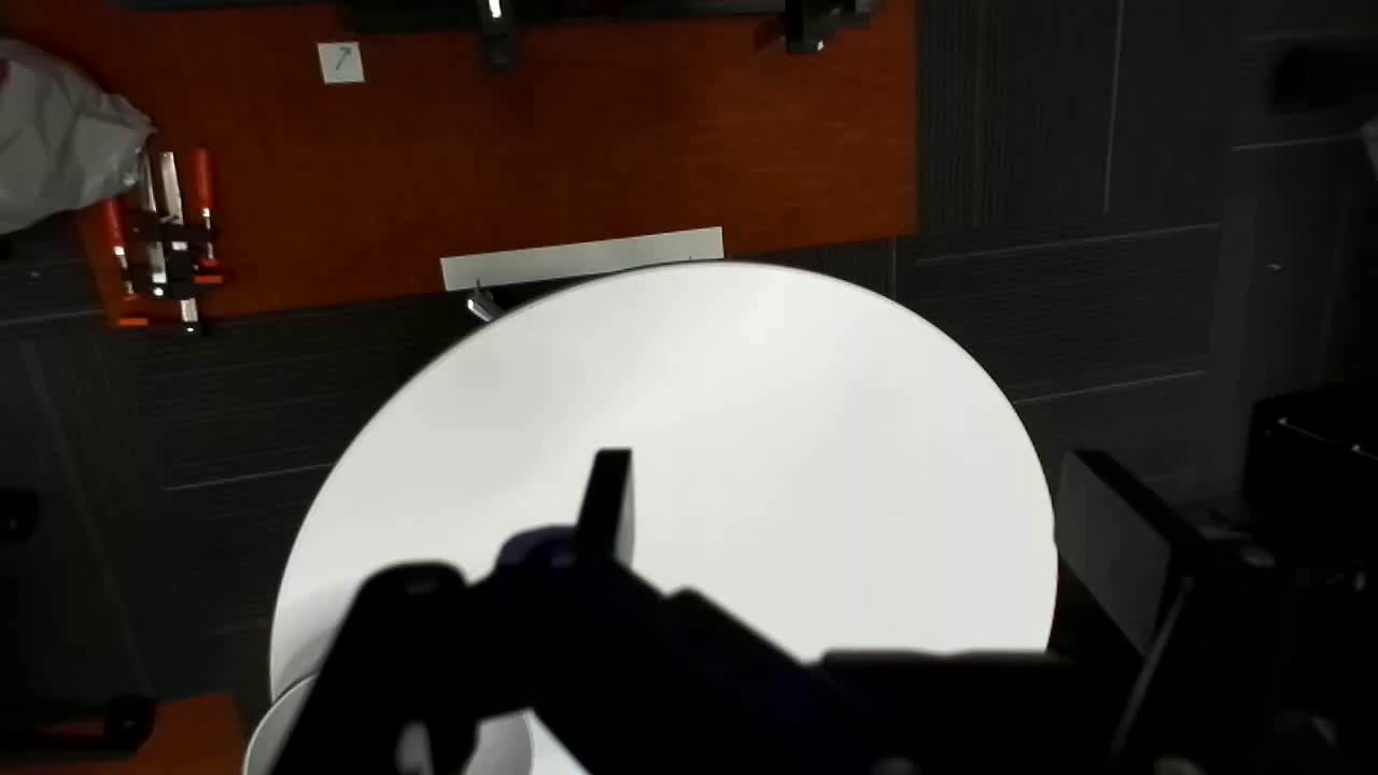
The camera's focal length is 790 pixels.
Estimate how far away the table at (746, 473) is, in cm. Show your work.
Actual size: about 52.6 cm
Endpoints: (292, 547), (1024, 429)
Size in the image = sqrt((1024 - 292)^2 + (547 - 429)^2) = 741 px
Distance from the camera = focal length * actual size / size in the image = 790 * 52.6 / 741 = 56.1 cm
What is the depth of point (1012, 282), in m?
1.329
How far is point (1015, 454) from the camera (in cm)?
61.9
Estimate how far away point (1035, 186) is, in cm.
128.7
